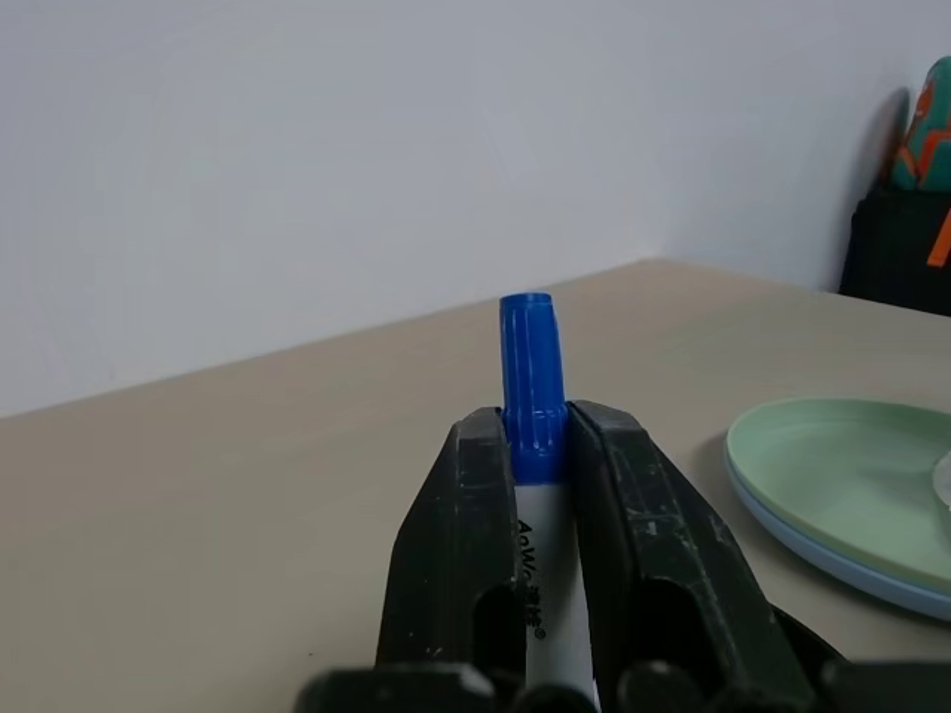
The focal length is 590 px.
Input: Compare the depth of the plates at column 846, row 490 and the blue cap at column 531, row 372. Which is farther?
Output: the plates
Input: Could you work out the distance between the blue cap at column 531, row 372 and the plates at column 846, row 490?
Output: 324 millimetres
